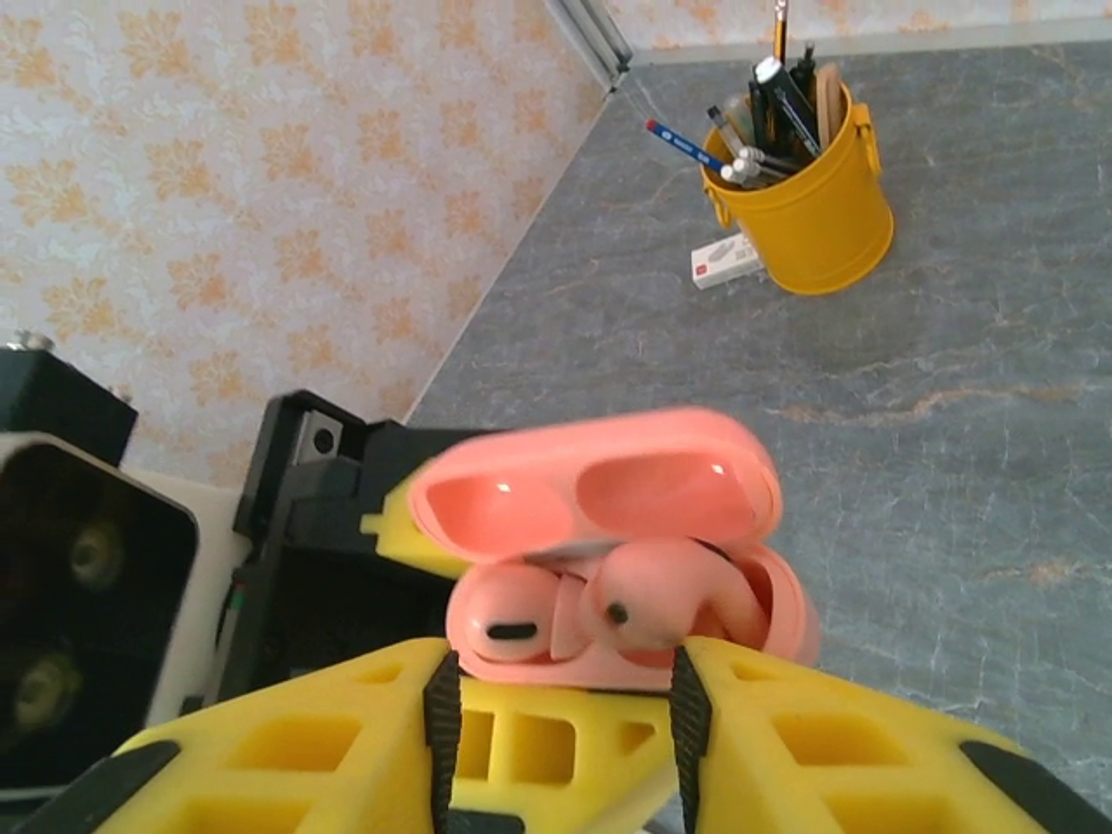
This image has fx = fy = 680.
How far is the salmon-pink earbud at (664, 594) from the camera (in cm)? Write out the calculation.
Real span ≈ 2.5 cm
Endpoints: (584, 594), (754, 594)
Span in pixels = 754 - 584 = 170 px
Depth = focal length · real span / span in pixels = 680 · 2.5 / 170 = 10.0 cm
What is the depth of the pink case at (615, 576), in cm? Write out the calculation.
Real span ≈ 4.1 cm
Endpoints: (592, 421), (633, 689)
Span in pixels = √((633 - 592)² + (689 - 421)²) = 271 px
Depth = focal length · real span / span in pixels = 680 · 4.1 / 271 = 10.3 cm
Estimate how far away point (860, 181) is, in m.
0.417
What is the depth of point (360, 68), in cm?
64.1
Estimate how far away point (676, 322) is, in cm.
55.1
